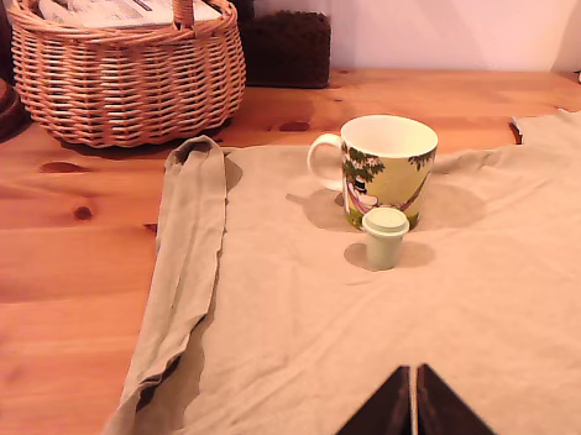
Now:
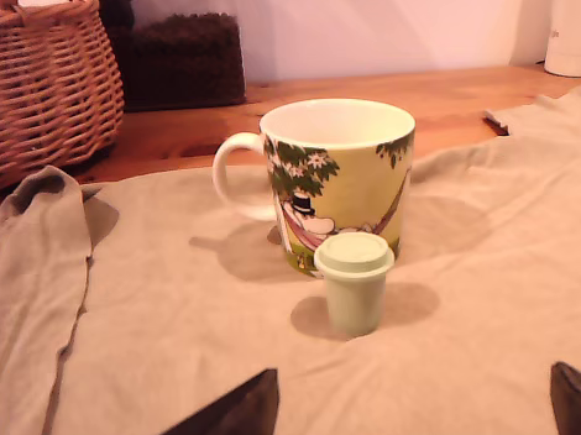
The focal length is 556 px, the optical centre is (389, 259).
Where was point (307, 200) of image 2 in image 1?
[363, 184]
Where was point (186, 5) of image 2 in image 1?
[291, 3]
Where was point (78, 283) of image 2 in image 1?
[221, 214]
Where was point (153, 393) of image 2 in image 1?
[267, 281]
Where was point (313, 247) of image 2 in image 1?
[363, 213]
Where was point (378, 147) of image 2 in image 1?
[410, 158]
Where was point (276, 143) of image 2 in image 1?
[349, 147]
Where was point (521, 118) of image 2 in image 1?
[539, 127]
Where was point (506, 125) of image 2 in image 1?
[522, 134]
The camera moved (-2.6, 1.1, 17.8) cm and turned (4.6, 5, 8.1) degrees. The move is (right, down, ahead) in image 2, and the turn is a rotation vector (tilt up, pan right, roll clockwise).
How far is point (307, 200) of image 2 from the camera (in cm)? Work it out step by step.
Same point in image 1: (363, 184)
Lens distortion: small
Without the rotation = (363, 184) rotated by (-4.6, -5, -8.1) degrees = (307, 236)
Shift in y = 236 - 200 = 36 px
Pixels from centre = 236 - 259 = -23 px
Depth = (focal length * move down - pixels from centre * move ahead) / shift = (556 * 1.1 - (-23) * 17.8) / 36 = (611.6 - (-409.4)) / 36 = 1021 / 36 = 28.4 cm
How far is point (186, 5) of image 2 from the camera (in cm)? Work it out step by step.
Same point in image 1: (291, 3)
Lens distortion: small
Without the rotation = (291, 3) rotated by (-4.6, -5, -8.1) degrees = (212, 70)
Shift in y = 70 - 5 = 65 px
Pixels from centre = 70 - 259 = -189 px
Depth = (focal length * move down - pixels from centre * move ahead) / shift = (556 * 1.1 - (-189) * 17.8) / 65 = (611.6 - (-3364.2)) / 65 = 3975.8 / 65 = 61.2 cm
